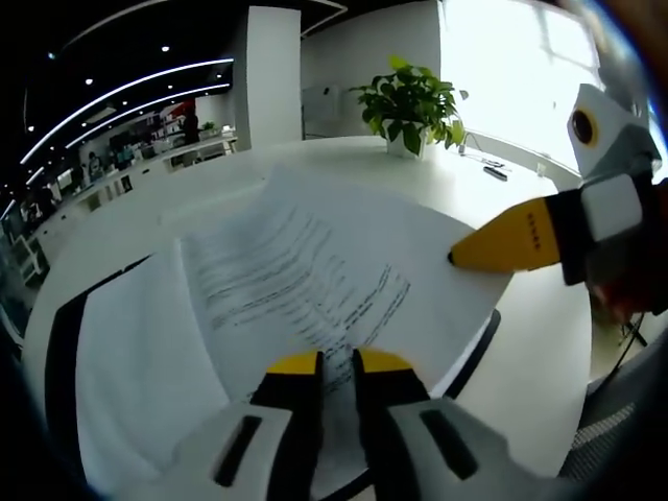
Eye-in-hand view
Measured from the camera, the point at (305, 168) sits behind the point at (484, 344) by 39 cm.
Seen from the camera, of the point at (469, 389) and the page at (313, 282) the further one is the page at (313, 282).
The point at (221, 196) is at a depth of 38 cm.
From where the picture was taken, the point at (342, 342) is about 13 cm away.
Of the point at (505, 338) and the point at (502, 312), the camera is farther from the point at (502, 312).
